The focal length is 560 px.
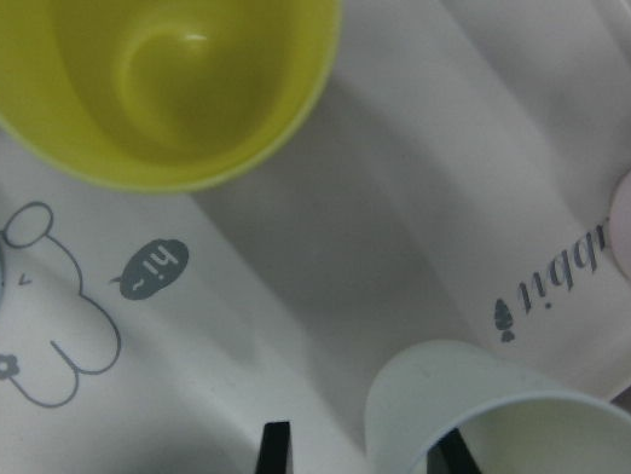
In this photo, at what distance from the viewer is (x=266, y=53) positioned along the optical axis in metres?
0.18

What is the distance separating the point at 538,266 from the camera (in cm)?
21.2

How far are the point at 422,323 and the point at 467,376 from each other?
59mm

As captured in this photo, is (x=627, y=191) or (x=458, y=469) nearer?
(x=458, y=469)

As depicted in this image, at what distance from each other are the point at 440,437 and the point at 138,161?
0.338 feet

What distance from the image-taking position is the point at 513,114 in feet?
0.68

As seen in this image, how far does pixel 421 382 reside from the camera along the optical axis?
6.44 inches

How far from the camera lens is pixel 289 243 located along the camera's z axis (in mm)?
203

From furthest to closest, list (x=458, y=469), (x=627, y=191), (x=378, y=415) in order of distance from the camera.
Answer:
(x=627, y=191)
(x=378, y=415)
(x=458, y=469)

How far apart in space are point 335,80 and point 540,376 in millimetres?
118

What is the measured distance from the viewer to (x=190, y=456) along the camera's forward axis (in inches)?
8.17

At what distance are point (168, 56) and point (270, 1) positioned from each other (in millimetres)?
51

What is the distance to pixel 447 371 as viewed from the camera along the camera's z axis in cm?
16.3

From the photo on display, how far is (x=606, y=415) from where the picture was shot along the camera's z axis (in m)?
0.14

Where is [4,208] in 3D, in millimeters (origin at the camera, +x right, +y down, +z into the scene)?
(-107, -10, 192)

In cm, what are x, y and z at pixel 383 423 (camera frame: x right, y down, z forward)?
(2.0, 5.5, 16.5)

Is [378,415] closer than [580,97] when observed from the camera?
Yes

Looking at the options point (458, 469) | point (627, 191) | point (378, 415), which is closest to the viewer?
point (458, 469)

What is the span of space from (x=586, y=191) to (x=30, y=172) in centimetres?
20.0

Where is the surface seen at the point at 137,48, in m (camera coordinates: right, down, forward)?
(-0.060, -0.063, 0.189)

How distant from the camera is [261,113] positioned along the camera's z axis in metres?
0.18

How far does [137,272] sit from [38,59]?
0.279ft

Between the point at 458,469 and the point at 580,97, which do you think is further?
the point at 580,97
